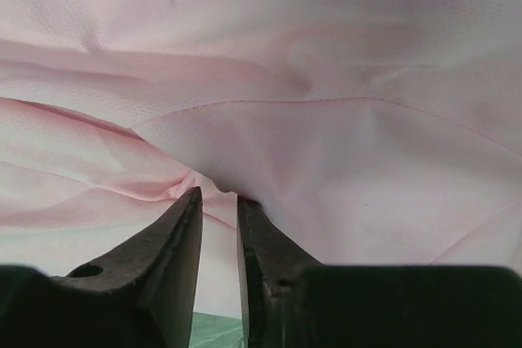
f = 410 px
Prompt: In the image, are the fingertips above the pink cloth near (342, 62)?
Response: no

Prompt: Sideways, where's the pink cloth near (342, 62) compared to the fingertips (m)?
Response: right 0.046m

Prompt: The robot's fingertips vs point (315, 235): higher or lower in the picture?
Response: higher

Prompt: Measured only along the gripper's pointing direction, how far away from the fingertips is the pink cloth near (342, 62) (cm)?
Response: 4.0cm

